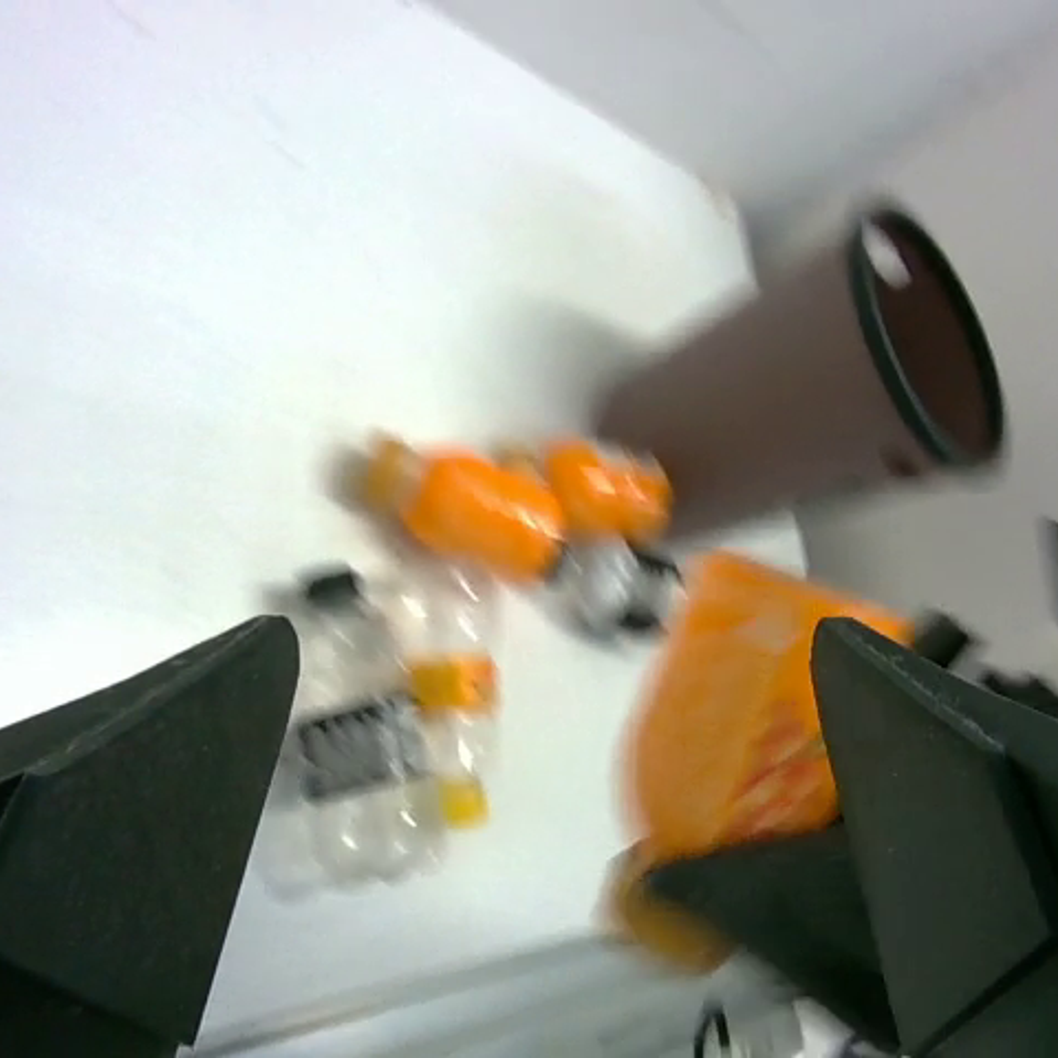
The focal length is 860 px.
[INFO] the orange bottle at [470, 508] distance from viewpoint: 48.6 centimeters.
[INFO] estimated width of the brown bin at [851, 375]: 14.4 centimeters.
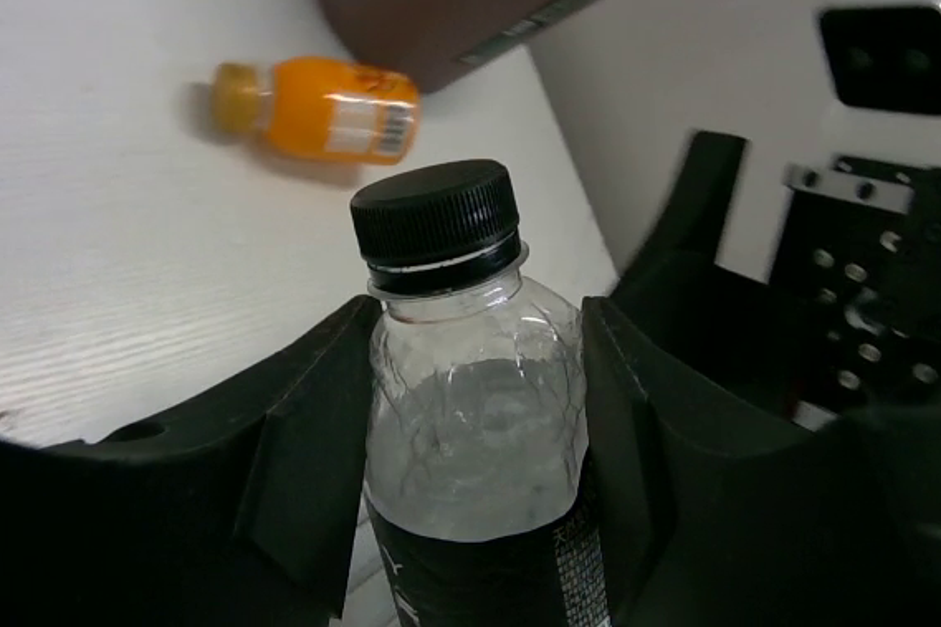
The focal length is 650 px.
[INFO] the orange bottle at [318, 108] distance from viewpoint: 38.5 centimeters.
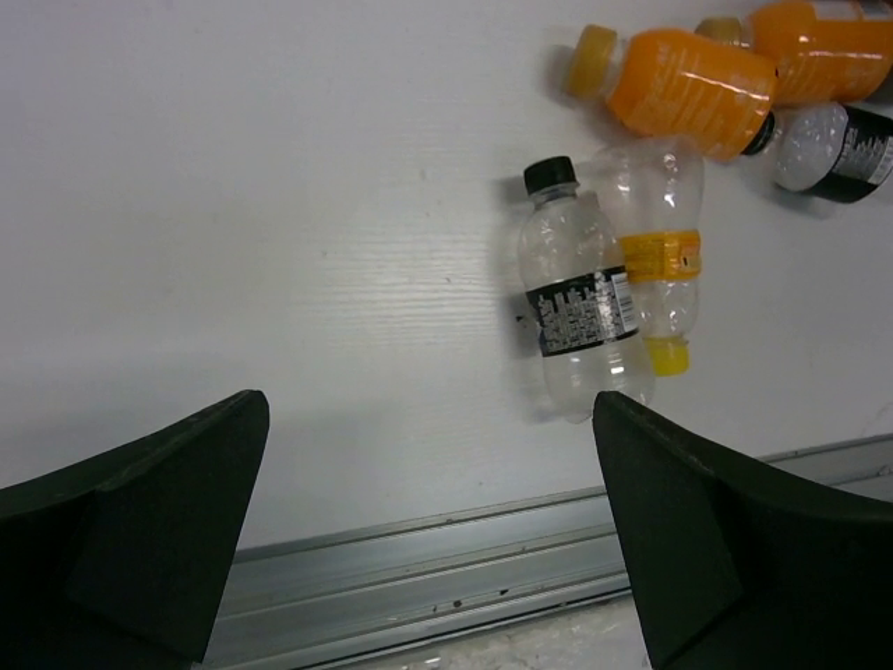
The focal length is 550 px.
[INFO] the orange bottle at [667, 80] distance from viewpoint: 31.2 centimeters.
